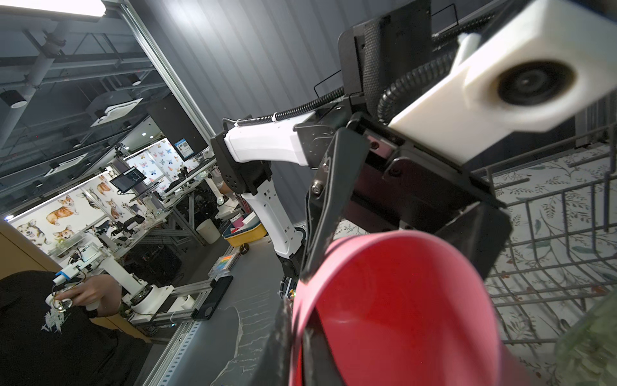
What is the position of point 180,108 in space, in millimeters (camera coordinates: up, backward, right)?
(293, -859, -462)

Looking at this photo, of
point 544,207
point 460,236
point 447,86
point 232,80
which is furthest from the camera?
point 232,80

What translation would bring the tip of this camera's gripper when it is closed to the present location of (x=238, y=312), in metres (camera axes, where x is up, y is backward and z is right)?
(-0.319, -0.594, -0.185)

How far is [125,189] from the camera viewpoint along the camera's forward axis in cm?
284.0

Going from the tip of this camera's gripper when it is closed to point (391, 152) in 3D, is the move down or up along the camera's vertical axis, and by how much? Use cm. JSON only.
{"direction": "up", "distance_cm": 7.2}

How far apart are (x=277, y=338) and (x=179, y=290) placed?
1097 mm

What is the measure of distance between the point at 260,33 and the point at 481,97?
0.682m

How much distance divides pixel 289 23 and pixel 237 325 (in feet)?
2.704

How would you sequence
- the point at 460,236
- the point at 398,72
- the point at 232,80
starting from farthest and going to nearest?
the point at 232,80, the point at 398,72, the point at 460,236

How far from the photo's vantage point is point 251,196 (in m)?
0.459

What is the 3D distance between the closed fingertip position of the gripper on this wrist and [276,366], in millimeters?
36

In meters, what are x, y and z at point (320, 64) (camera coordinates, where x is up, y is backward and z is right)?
(0.337, -0.629, 0.066)

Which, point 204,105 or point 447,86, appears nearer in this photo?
point 447,86

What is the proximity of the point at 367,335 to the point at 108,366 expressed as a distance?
1046mm

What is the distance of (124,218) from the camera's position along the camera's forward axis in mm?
3197

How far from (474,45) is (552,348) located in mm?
449

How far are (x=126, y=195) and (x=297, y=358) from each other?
3777 mm

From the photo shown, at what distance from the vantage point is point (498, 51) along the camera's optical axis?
0.255 ft

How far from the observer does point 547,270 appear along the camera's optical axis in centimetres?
37.7

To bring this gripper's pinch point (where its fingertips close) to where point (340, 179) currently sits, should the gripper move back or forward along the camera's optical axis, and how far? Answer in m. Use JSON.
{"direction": "forward", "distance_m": 0.019}

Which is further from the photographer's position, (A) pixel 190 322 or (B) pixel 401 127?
(A) pixel 190 322

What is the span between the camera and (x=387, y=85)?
174 millimetres

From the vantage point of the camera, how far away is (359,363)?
11.6 centimetres

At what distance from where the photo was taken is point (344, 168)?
116 mm

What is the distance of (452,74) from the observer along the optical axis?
9.5 cm

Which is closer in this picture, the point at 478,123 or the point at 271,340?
the point at 271,340

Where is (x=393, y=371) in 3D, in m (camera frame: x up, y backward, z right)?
(-0.088, -0.111, 0.050)
